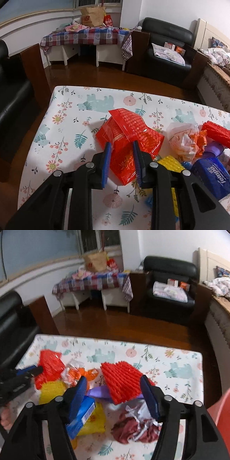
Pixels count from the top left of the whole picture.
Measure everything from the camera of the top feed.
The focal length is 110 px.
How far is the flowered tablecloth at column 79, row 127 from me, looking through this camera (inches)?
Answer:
It's 6.6 inches away.
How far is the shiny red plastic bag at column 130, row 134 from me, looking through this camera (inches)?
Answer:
It's 5.0 inches away.
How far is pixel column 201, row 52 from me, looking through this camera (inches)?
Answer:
It's 33.4 inches away.
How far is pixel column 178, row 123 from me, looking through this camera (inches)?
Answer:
It's 7.2 inches away.
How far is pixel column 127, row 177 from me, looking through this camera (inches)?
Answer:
It's 4.5 inches away.
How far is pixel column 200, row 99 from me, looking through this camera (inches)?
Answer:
It's 37.6 inches away.
